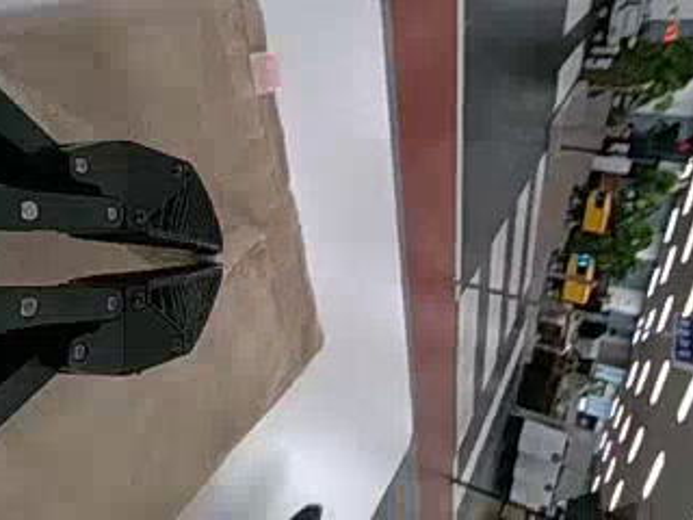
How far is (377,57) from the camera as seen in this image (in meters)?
0.473

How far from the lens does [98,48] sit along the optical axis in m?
0.240

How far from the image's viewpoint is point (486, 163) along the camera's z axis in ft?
12.505

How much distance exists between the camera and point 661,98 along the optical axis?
756.8 centimetres

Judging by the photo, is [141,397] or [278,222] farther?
[278,222]

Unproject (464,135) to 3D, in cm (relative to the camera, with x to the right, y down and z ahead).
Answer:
(82.8, -87.2, 322.8)

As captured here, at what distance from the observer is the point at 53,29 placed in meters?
0.223

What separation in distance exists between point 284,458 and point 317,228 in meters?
0.243

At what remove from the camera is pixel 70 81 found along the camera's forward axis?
0.766 feet

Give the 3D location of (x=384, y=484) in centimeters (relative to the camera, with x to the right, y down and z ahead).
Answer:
(6.4, 37.4, 77.8)

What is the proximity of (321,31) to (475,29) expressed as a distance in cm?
303.9

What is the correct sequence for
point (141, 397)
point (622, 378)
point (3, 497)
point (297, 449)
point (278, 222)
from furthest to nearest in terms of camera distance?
1. point (622, 378)
2. point (297, 449)
3. point (278, 222)
4. point (141, 397)
5. point (3, 497)

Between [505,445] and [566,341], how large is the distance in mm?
2118

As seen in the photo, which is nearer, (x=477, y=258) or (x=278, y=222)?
(x=278, y=222)

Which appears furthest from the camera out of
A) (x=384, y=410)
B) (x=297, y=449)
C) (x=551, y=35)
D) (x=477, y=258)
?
(x=551, y=35)

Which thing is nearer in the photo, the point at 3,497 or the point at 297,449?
the point at 3,497

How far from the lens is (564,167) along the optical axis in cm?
769.9

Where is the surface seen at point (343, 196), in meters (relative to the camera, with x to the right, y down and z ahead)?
(-0.003, -0.065, 0.478)

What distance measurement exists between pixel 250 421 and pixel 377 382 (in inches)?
11.41

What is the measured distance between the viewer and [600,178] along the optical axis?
37.765 feet

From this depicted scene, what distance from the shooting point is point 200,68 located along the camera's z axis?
293 millimetres

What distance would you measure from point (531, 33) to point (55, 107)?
485.3 cm

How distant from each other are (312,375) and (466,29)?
2950 millimetres
